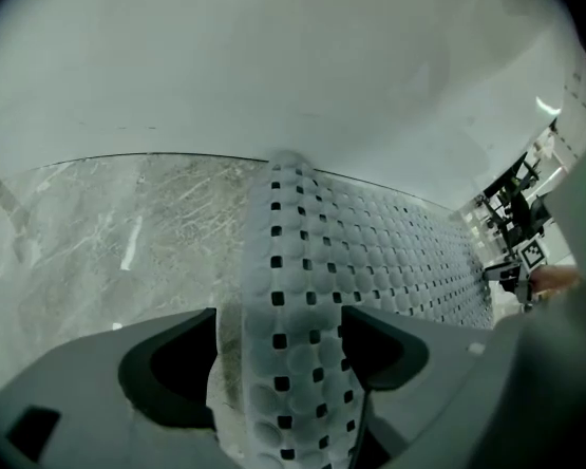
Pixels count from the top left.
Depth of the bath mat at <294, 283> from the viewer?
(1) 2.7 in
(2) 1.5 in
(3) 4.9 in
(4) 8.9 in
(3)
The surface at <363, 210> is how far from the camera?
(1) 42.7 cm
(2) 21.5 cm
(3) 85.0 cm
(2)
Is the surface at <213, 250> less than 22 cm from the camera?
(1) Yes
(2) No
(1)
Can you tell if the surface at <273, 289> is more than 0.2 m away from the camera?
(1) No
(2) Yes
(1)
